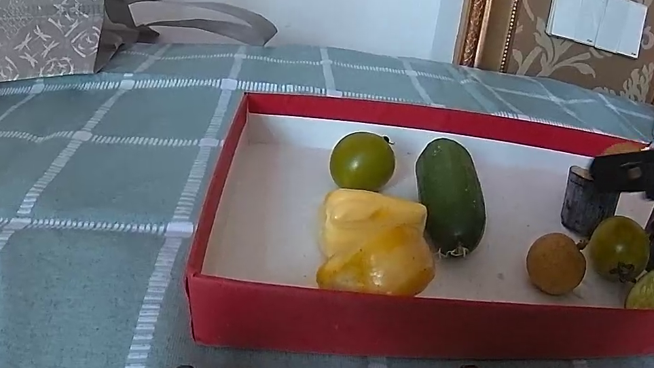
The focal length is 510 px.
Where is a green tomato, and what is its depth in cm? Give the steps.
Location: (362, 160)
Opposite edges: (330, 157), (394, 164)
Size in the image = √((394 − 330)² + (164 − 157)²) = 64 px
Actual size ≈ 3.6 cm
Depth = focal length × actual size / size in the image = 510 × 3.6 / 64 = 28.7 cm
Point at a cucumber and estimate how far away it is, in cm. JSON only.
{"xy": [449, 188], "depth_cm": 24.2}
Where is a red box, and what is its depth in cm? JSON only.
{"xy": [252, 295], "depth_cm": 16.8}
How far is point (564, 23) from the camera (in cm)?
62.4
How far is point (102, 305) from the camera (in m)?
0.194
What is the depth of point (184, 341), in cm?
18.4
